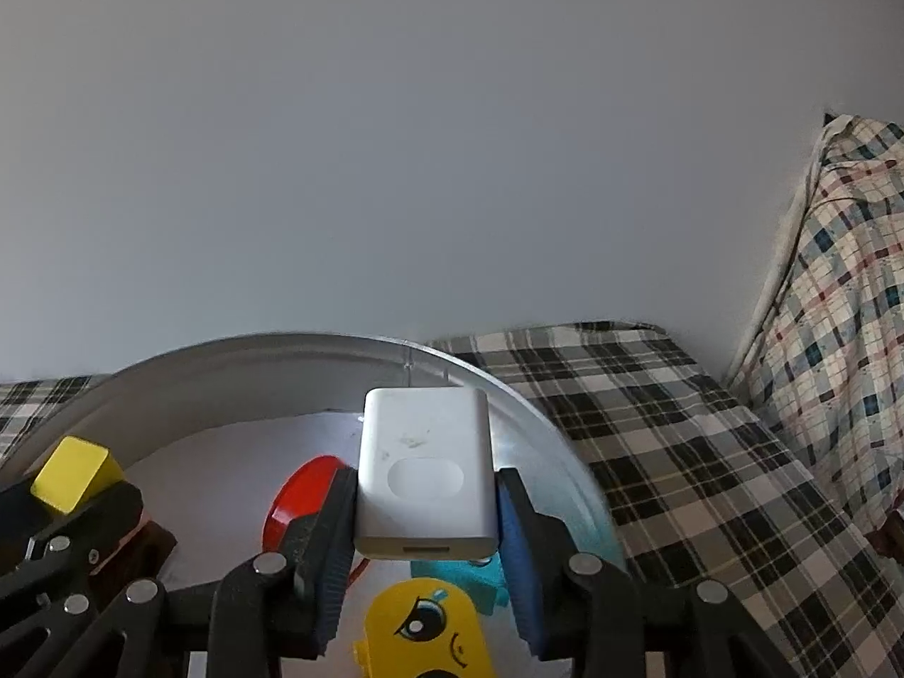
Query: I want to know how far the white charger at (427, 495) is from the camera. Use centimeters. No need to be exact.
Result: The white charger at (427, 495) sits about 11cm away.
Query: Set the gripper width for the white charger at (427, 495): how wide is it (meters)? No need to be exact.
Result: About 0.04m.
